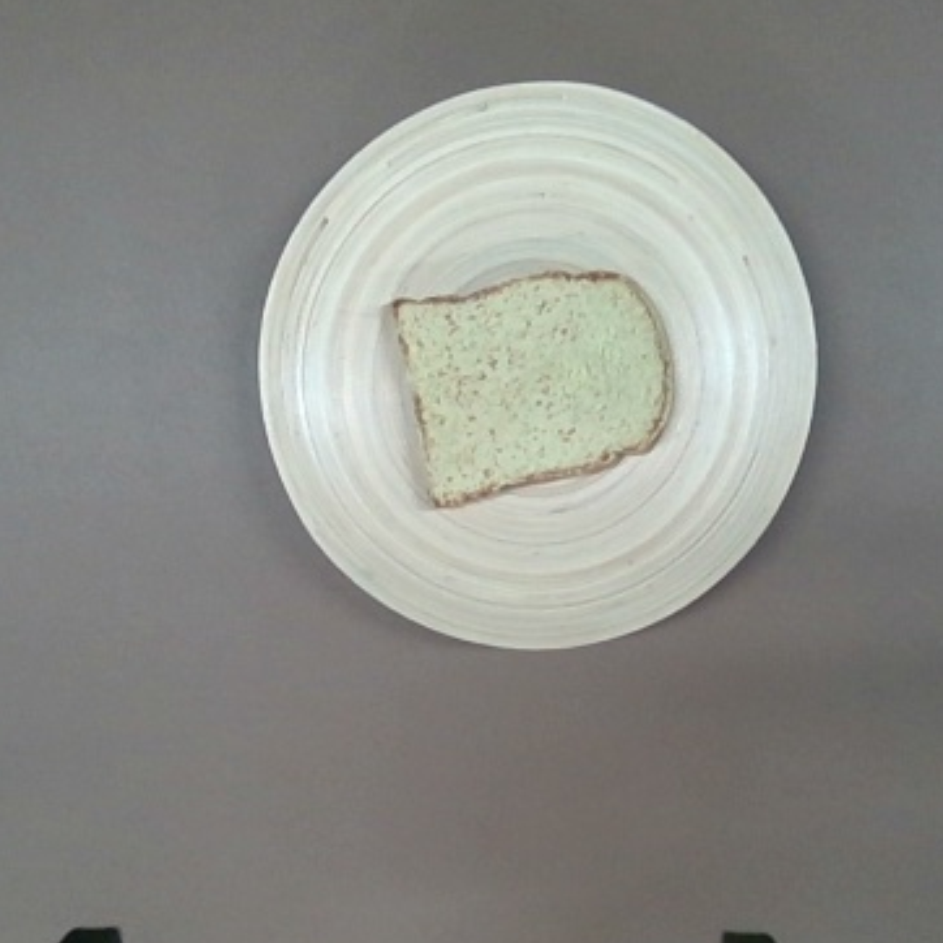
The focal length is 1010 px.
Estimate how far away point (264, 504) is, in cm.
60.8
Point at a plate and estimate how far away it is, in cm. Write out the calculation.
Pixel: (496, 183)
Edges: (537, 84), (537, 647)
Size in pixels = 647 - 84 = 563 px
True size ~ 30.1 cm
Depth = focal length * true size / size in pixels = 1010 * 30.1 / 563 = 54.0 cm
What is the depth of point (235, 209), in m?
0.58
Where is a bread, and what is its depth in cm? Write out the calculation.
Pixel: (543, 371)
Edges: (414, 406), (666, 353)
Size in pixels = sqrt((666 - 414)**2 + (406 - 353)**2) = 258 px
True size ~ 14.2 cm
Depth = focal length * true size / size in pixels = 1010 * 14.2 / 258 = 55.6 cm
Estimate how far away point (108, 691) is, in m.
0.63
